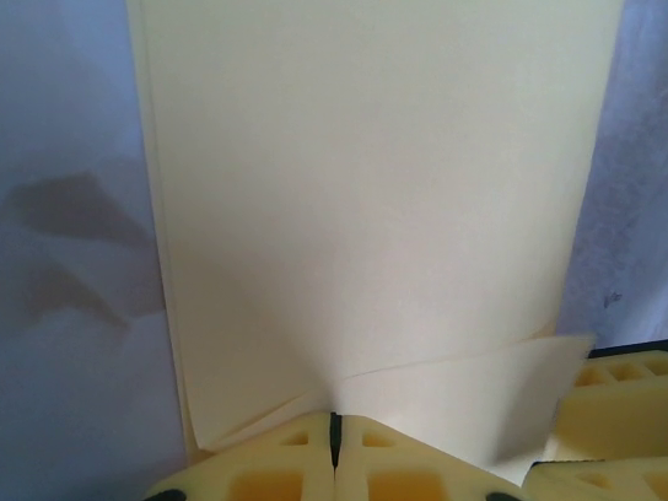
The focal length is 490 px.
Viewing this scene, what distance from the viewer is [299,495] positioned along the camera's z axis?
71 mm

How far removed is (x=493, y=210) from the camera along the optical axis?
4.20 inches

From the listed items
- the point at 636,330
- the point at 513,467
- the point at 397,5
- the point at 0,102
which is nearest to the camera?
the point at 0,102

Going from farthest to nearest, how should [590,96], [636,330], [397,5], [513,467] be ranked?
[636,330], [513,467], [590,96], [397,5]

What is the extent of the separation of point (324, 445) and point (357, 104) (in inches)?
2.12

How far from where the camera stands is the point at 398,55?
7.7 cm

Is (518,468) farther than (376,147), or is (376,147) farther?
(518,468)

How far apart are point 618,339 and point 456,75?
0.510 ft

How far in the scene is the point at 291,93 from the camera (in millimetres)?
68

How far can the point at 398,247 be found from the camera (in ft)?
0.296

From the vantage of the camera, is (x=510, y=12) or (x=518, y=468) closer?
(x=510, y=12)

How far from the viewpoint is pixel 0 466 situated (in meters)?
0.058

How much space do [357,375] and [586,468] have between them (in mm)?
57

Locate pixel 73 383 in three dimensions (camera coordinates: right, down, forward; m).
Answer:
(-0.033, 0.017, 0.061)

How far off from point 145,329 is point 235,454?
25 millimetres

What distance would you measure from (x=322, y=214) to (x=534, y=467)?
8.0cm

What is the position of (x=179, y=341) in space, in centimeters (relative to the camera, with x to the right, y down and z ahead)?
(-2.2, 1.3, 6.8)

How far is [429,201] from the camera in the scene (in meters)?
0.092

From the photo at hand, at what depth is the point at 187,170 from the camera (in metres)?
0.062

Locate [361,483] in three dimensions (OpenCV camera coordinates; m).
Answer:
(0.004, 0.032, 0.066)

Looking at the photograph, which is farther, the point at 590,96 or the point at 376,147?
the point at 590,96

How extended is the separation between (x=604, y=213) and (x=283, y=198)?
0.385 ft

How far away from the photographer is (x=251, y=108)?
0.065m
